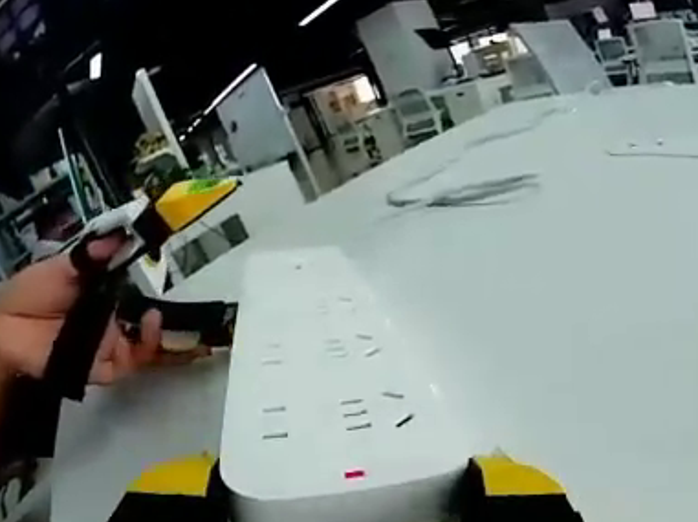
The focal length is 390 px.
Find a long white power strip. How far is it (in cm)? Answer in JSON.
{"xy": [339, 445], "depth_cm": 10.1}
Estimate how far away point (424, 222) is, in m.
0.36
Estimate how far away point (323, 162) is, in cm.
550.4
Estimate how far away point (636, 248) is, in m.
0.19
